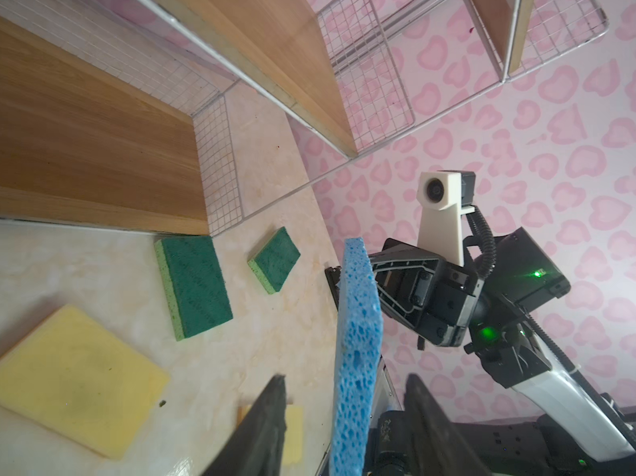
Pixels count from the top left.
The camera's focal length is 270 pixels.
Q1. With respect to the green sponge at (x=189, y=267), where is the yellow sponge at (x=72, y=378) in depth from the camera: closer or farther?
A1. closer

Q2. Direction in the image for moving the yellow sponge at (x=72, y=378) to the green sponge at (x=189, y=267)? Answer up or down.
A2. up

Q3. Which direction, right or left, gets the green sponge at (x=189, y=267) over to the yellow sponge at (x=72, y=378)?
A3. left

